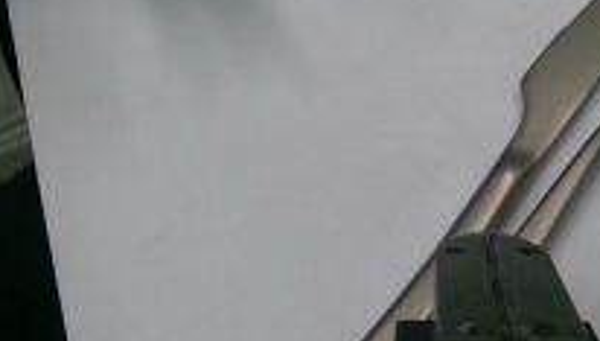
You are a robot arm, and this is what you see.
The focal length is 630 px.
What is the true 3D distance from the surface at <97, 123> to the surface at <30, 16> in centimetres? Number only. 7.7
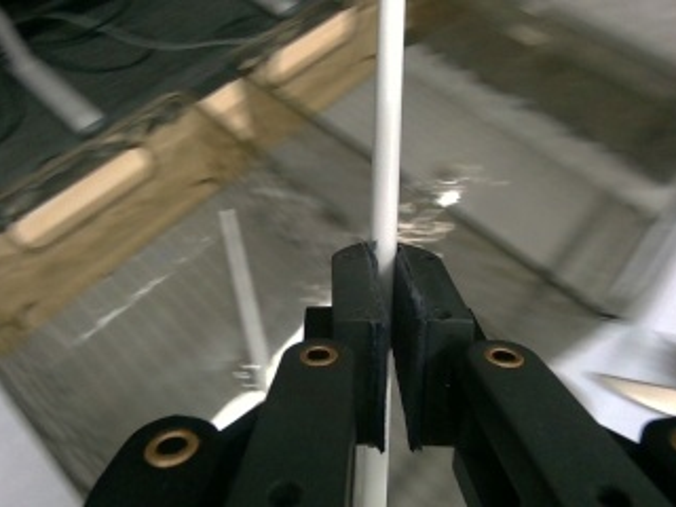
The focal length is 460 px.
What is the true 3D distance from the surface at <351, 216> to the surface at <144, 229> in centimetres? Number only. 13.6
